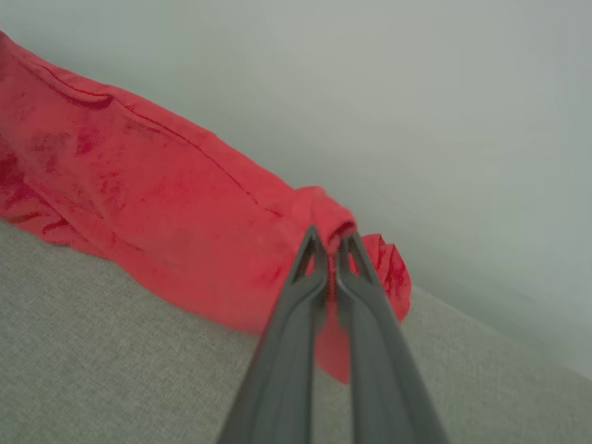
Tell which is farther away: the surface at (90, 54) or the surface at (372, 71).

surface at (90, 54)

Tell which is farther away: the surface at (315, 128) or the surface at (127, 405).

surface at (315, 128)

Tell which is farther away: the surface at (206, 77) or the surface at (568, 21).

surface at (206, 77)

